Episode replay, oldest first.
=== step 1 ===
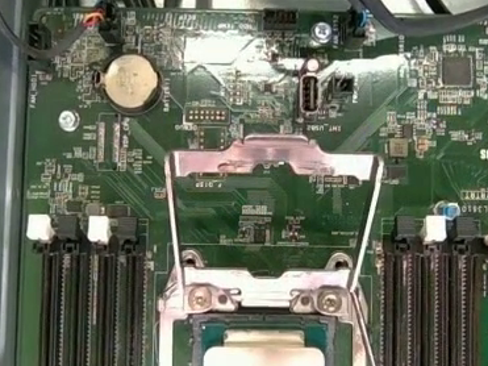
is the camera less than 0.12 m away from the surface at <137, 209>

No.

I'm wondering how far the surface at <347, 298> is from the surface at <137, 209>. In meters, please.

0.083

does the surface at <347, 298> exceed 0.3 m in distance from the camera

No.

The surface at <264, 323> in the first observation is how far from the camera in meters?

0.185

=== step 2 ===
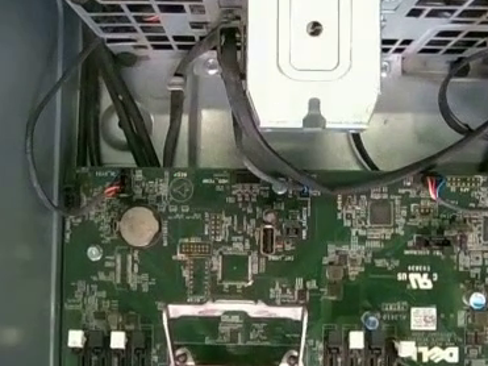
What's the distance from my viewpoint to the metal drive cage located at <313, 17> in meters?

0.189

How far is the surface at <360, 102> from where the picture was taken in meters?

0.187

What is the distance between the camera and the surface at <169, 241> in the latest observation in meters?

0.267

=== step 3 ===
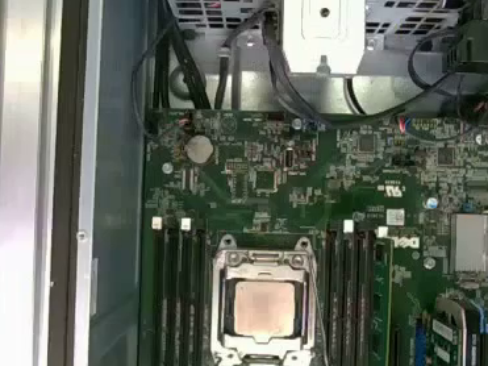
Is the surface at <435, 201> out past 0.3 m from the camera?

Yes.

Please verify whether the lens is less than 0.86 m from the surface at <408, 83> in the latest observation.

Yes.

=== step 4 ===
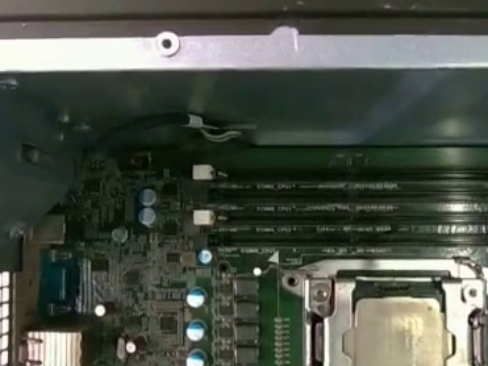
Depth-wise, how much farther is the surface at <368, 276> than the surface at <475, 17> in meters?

0.141

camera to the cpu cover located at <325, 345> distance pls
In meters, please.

0.236

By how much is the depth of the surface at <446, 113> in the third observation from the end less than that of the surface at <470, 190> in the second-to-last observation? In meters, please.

0.126

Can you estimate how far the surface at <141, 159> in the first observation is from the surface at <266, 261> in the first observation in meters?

0.060

